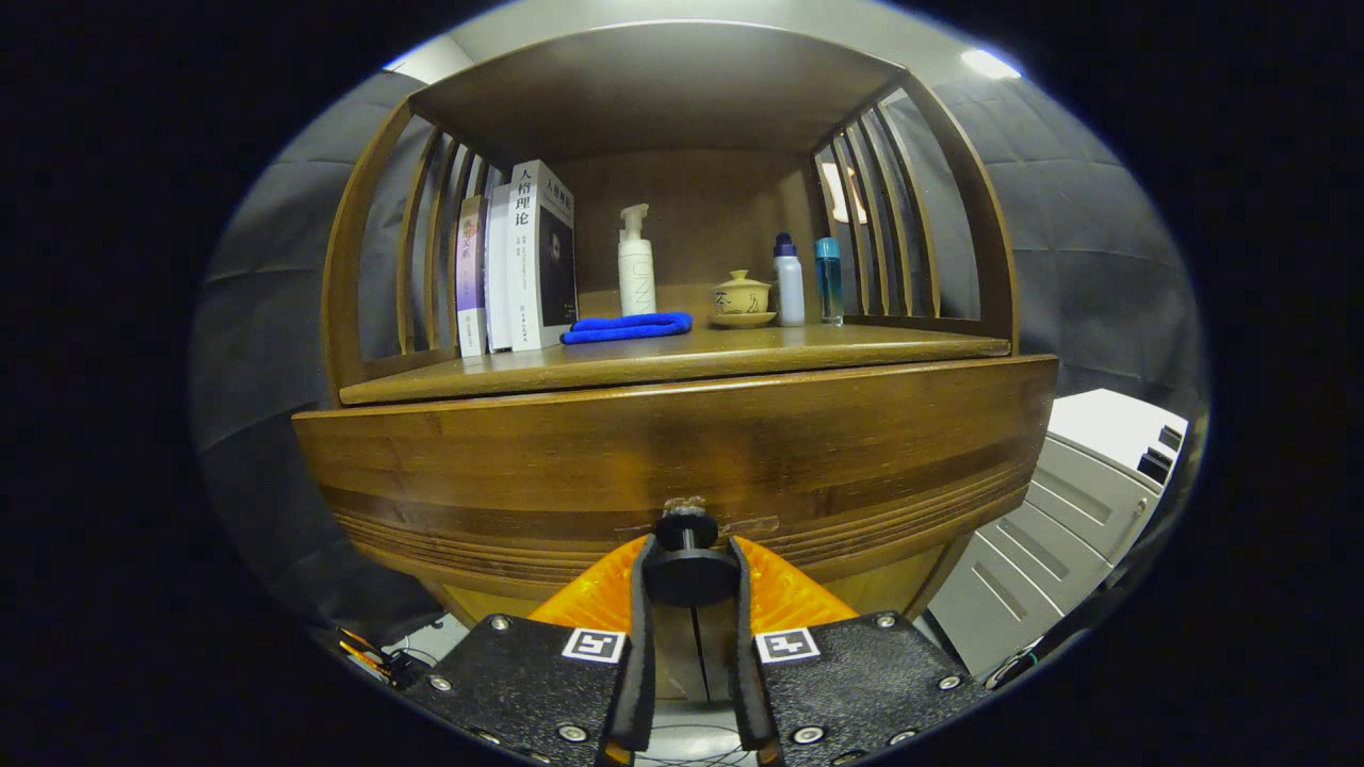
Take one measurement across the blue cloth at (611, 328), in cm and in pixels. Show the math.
True span ≈ 14.0 cm
Edges: (565, 333), (691, 322)
Apparent span = √((691 − 565)² + (333 − 322)²) = 126 px
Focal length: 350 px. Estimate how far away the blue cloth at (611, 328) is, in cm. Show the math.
Depth = focal length × true span / apparent span = 350 × 14.0 / 126 = 38.9 cm
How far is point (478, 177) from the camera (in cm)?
32.8
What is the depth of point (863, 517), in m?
0.162
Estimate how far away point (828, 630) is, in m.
0.064
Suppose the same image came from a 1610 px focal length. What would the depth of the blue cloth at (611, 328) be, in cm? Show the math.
Depth = focal length × true span / apparent span = 1610 × 14.0 / 126 = 178.9 cm
